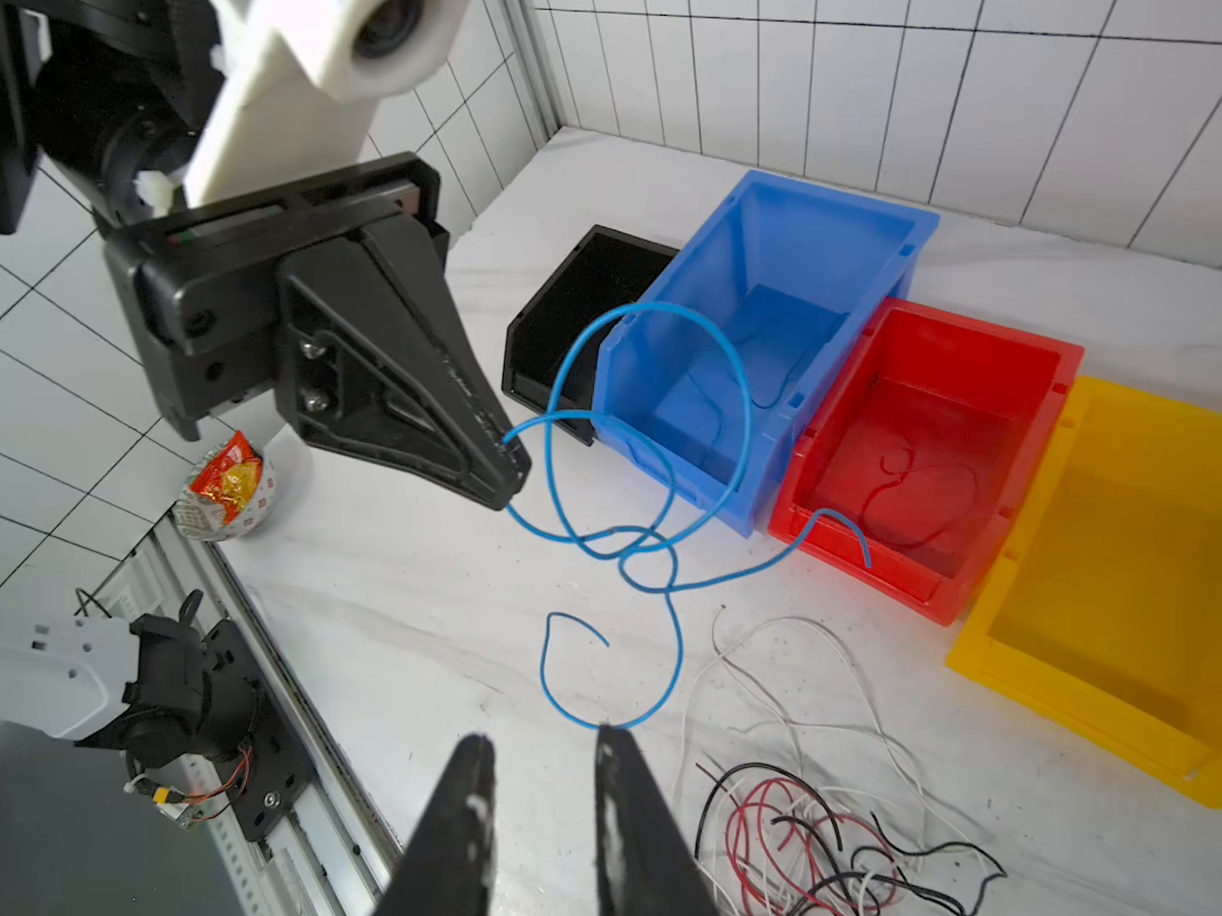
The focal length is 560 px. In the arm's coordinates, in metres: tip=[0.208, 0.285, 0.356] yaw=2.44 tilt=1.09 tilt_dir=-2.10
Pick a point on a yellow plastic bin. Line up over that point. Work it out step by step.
Yellow plastic bin: pixel (1154, 620)
Going straight down, the gripper lands at: (711, 828)
Offset right in the image ~ 0.276 m
Offset up in the image ~ 0.097 m
Image right, in the arm's axes = (cos(yaw), sin(yaw)) = (cos(2.44), sin(2.44)) = (-0.764, 0.645)
Image up, in the arm's axes = (-sin(yaw), cos(yaw)) = (-0.645, -0.764)
Move = offset right * image right + offset up * image up = 0.276 * (-0.764, 0.645) + 0.097 * (-0.645, -0.764) = (-0.273, 0.104) m
New position = tip + move = (0.208, 0.285) + (-0.273, 0.104) = (-0.065, 0.389) m
Distance to move = sqrt((-0.273)**2 + 0.104**2) = 0.292 m
Lined up to begin with (within 0.02 m)? 0.292 >= 0.02, so no
